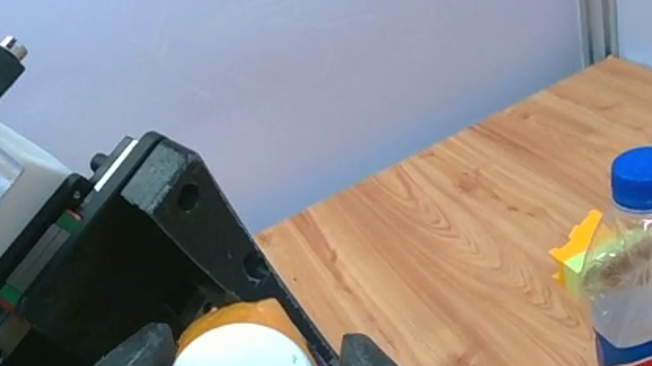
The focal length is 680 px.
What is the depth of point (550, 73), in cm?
87.5
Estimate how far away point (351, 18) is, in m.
0.753
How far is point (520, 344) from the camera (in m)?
0.550
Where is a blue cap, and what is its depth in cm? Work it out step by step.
Position in the image: (648, 165)
Edge pixels: (647, 146), (647, 211)
Span in pixels = 211 - 146 = 65 px
Physical span: about 3.1 cm
Distance from the camera = focal length * physical span / span in pixels = 680 * 3.1 / 65 = 32.4 cm
